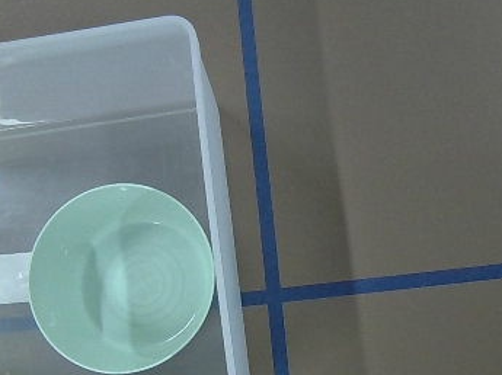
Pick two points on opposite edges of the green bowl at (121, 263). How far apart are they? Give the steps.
Actual span: about 12.2 cm
Edges: (121, 183), (121, 372)
Span in pixels = 372 - 183 = 189 px
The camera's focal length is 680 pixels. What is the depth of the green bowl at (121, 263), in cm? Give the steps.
Distance from the camera = focal length * actual span / span in pixels = 680 * 12.2 / 189 = 43.9 cm
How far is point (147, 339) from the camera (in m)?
0.468
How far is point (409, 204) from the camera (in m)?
0.465
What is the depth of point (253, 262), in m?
0.469
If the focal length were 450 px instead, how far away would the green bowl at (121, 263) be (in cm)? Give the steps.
Distance from the camera = focal length * actual span / span in pixels = 450 * 12.2 / 189 = 29.0 cm
